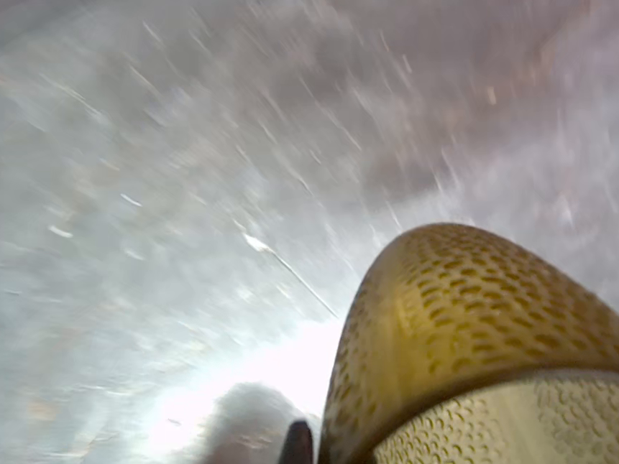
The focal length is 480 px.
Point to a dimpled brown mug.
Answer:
[532, 462]

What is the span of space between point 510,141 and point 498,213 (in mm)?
32

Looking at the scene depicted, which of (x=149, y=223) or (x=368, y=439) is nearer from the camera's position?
(x=368, y=439)

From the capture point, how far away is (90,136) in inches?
9.09

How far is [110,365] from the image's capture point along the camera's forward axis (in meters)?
0.252

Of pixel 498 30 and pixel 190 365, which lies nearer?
pixel 498 30

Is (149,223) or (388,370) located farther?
(149,223)

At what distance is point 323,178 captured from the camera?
22.8 centimetres

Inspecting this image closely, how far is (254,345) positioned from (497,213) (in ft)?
0.430

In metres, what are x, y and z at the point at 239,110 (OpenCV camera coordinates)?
(-0.033, -0.054, 0.224)

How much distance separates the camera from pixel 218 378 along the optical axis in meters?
0.250

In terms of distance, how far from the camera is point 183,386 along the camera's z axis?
0.827 feet

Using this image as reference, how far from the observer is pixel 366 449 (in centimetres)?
7.5

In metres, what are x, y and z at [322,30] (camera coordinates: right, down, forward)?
(0.006, -0.087, 0.215)

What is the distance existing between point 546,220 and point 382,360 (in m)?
0.177

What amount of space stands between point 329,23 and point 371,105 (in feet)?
0.133

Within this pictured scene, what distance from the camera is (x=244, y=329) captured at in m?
0.245

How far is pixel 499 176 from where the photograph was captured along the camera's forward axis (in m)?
0.223
